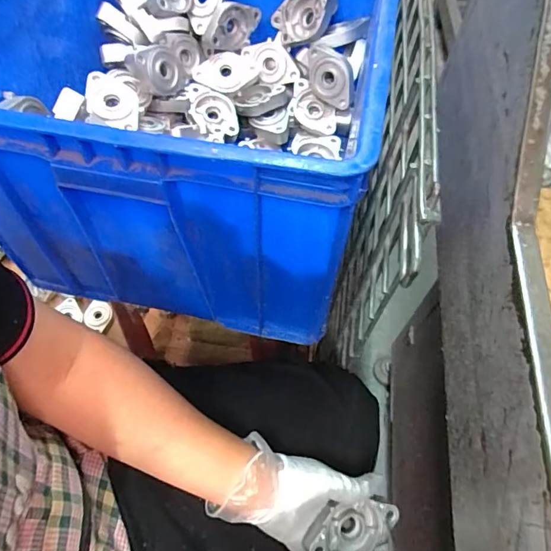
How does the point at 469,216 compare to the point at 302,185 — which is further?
the point at 469,216

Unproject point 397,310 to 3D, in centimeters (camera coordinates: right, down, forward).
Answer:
(33.3, 9.5, 124.5)

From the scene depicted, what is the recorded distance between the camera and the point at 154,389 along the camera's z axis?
401 millimetres

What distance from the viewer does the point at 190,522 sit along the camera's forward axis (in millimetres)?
440

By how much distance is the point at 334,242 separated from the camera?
15.11 inches

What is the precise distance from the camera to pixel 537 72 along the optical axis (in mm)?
331

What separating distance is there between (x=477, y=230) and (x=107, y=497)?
1.337 ft

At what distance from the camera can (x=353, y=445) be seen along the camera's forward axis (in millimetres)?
467

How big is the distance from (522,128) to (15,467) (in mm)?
413

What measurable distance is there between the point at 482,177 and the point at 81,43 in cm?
52.7

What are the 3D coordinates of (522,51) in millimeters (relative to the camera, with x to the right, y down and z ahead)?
(193, -176, 356)

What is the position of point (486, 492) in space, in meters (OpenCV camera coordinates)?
(0.145, 0.150, 0.318)

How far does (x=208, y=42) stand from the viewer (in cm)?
66.9

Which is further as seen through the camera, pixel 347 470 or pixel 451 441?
pixel 347 470

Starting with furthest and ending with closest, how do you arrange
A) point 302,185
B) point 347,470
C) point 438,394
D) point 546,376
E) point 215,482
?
point 438,394 > point 347,470 > point 215,482 > point 302,185 > point 546,376

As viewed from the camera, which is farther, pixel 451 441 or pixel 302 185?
pixel 451 441

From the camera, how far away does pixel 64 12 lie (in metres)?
0.557

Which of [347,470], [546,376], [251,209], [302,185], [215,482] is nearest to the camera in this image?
[546,376]

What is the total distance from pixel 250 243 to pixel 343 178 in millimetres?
125

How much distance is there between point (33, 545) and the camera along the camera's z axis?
0.328m

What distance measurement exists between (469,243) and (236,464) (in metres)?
0.291

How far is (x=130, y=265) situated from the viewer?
49.9 cm

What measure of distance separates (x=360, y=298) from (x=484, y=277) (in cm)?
15.6
